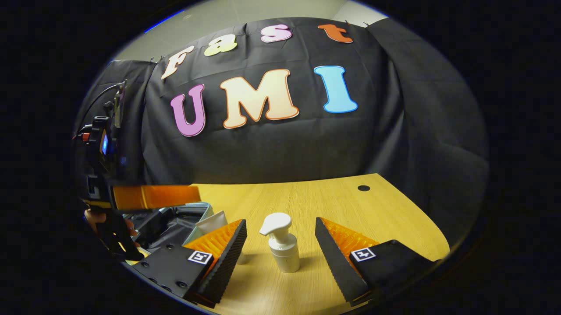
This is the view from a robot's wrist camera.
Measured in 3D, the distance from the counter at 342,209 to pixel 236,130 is 23.7 in.
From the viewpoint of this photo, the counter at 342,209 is 16.0 in away.
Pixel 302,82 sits 22.4 in from the camera.
